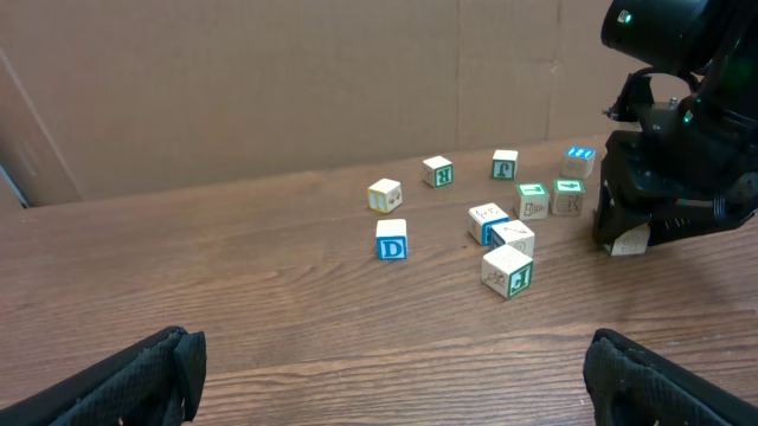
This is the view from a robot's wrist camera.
### By how much should the gripper move forward to bring its tips level with the blue-faced cube at (x=391, y=228), in cm? Leave out the unit.
26.9

### Which is closer to your fingertips, the animal-picture cube at (x=438, y=166) or the letter cube at (x=506, y=264)?
letter cube

### How far should the hand move laterally to line up with the blue-faced cube at (x=391, y=228), in cm? Leave out the unit. Count right as positive.
1.1

